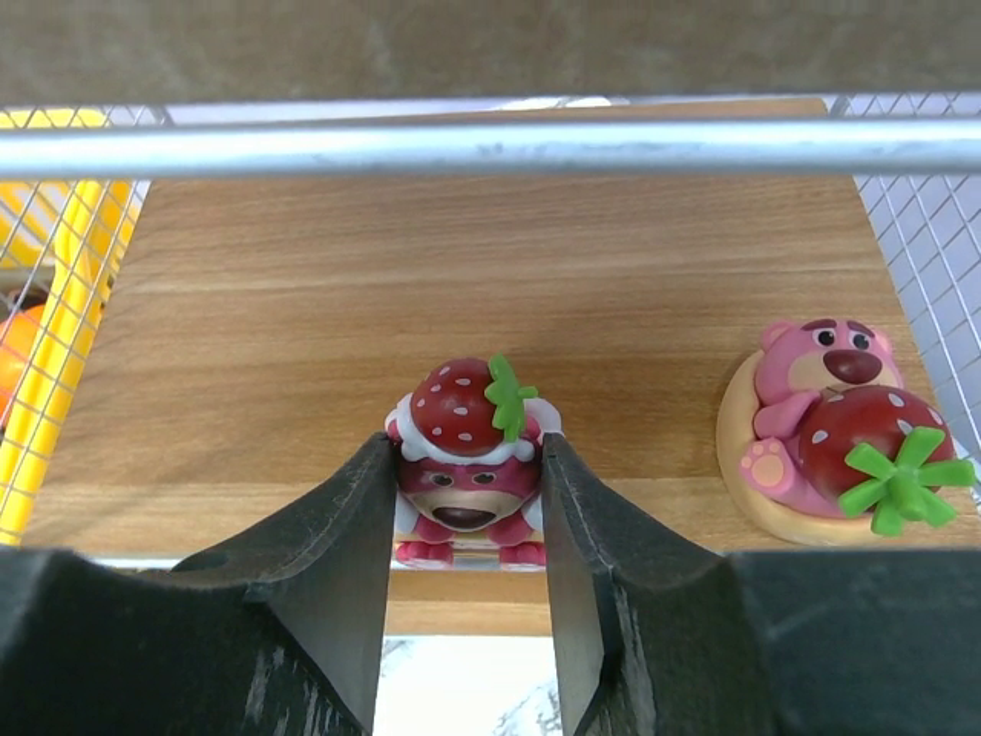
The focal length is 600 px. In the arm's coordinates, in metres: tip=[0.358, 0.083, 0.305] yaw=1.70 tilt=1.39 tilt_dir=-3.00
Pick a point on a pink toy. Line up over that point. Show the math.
Pink toy: at (468, 430)
Where the gripper would land: (470, 450)
Offset right in the image ~ 0.002 m
Offset up in the image ~ -0.002 m
Image right, in the arm's axes = (cos(yaw), sin(yaw)) = (cos(1.70), sin(1.70)) = (-0.129, 0.992)
Image up, in the arm's axes = (-sin(yaw), cos(yaw)) = (-0.992, -0.129)
Move = offset right * image right + offset up * image up = 0.002 * (-0.129, 0.992) + (-0.002) * (-0.992, -0.129) = (0.002, 0.002) m
Goal = tip + move = (0.358, 0.083) + (0.002, 0.002) = (0.360, 0.085) m
Length of the move = sqrt(0.002**2 + 0.002**2) = 0.003 m
Lined up to begin with (within 0.02 m)? 0.003 < 0.02, so yes
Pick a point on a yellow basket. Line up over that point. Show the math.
Yellow basket: at (66, 230)
Where the gripper would land: (470, 450)
Offset right in the image ~ -0.176 m
Offset up in the image ~ 0.121 m
Image right, in the arm's axes = (cos(yaw), sin(yaw)) = (cos(1.70), sin(1.70)) = (-0.129, 0.992)
Image up, in the arm's axes = (-sin(yaw), cos(yaw)) = (-0.992, -0.129)
Move = offset right * image right + offset up * image up = -0.176 * (-0.129, 0.992) + 0.121 * (-0.992, -0.129) = (-0.097, -0.190) m
Goal = tip + move = (0.358, 0.083) + (-0.097, -0.190) = (0.261, -0.107) m
Length of the move = sqrt((-0.097)**2 + (-0.190)**2) = 0.213 m
Lined up to begin with (within 0.02 m)? 0.213 >= 0.02, so no
